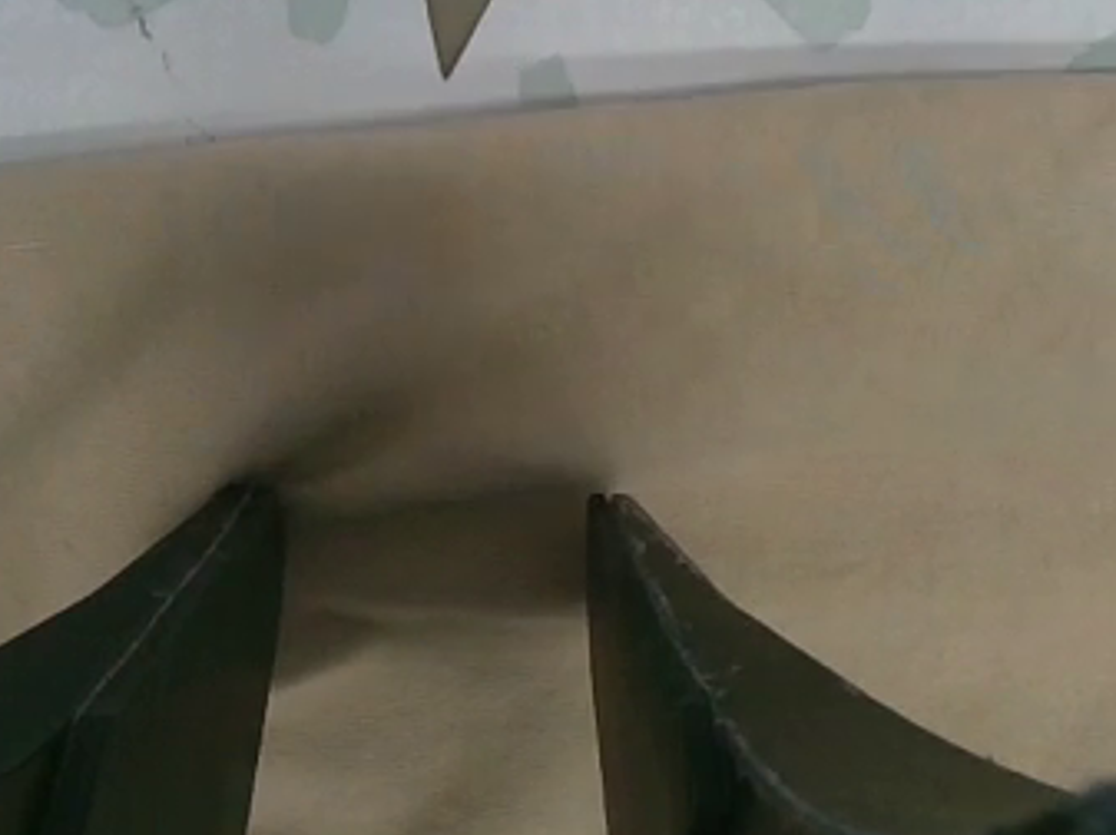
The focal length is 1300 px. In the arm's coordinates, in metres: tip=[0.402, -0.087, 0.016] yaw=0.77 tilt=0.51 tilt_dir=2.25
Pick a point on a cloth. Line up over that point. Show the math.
Cloth: pixel (1094, 402)
Where the gripper would land: (429, 500)
Offset right in the image ≈ 0.079 m
Offset up in the image ≈ 0.011 m
Image right, in the arm's axes = (cos(yaw), sin(yaw)) = (cos(0.77), sin(0.77)) = (0.718, 0.696)
Image up, in the arm's axes = (-sin(yaw), cos(yaw)) = (-0.696, 0.718)
Move = offset right · image right + offset up · image up = 0.079 · (0.718, 0.696) + 0.011 · (-0.696, 0.718) = (0.049, 0.063) m
New position = tip + move = (0.402, -0.087) + (0.049, 0.063) = (0.451, -0.024) m
Length of the move = √(0.049² + 0.063²) = 0.080 m
Lined up before moving (within 0.02 m)? 0.080 ≥ 0.02, so no
